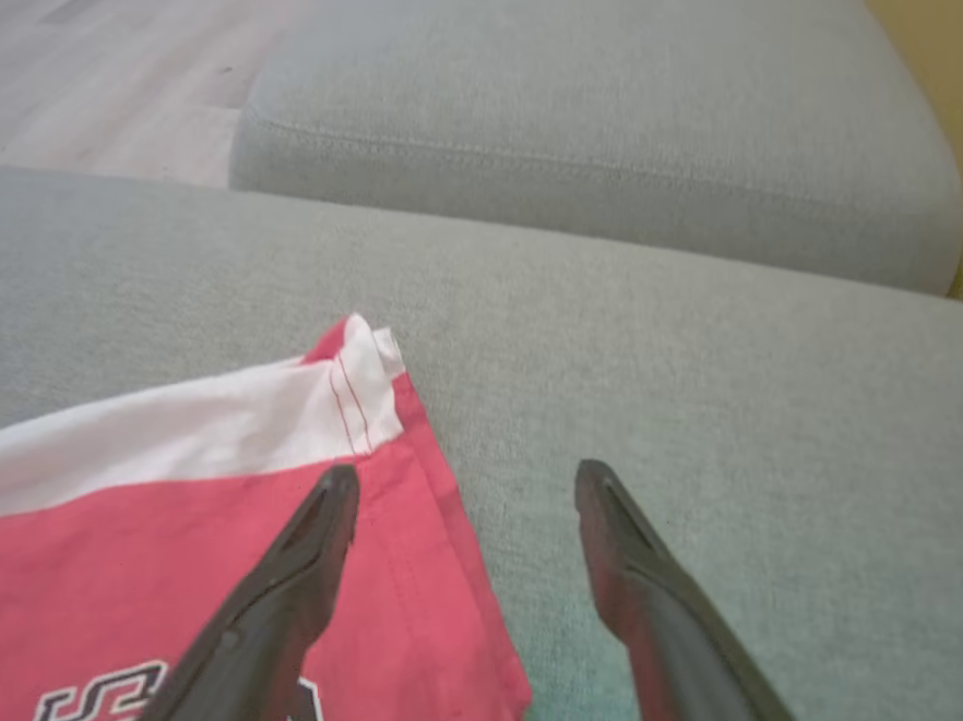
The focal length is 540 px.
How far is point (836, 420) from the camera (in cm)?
19.1
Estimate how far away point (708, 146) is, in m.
0.346
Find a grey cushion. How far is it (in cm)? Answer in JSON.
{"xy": [712, 127], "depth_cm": 35.0}
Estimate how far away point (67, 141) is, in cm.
95.6
